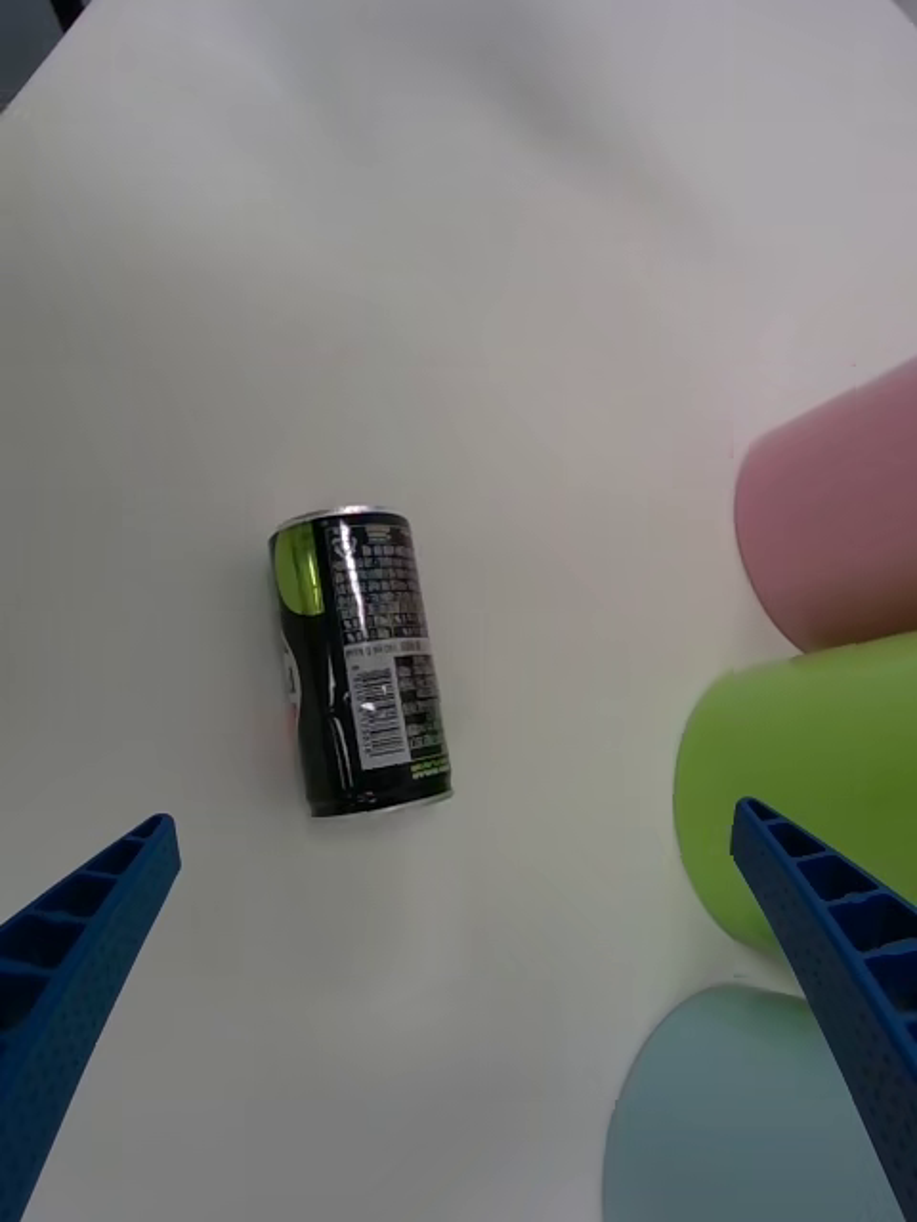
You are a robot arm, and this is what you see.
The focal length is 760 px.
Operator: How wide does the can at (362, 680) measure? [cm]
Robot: 5.0 centimetres
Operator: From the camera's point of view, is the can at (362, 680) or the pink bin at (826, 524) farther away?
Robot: The pink bin
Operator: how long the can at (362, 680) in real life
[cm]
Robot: 10.1 centimetres
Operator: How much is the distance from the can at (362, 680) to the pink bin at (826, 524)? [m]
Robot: 0.260 metres
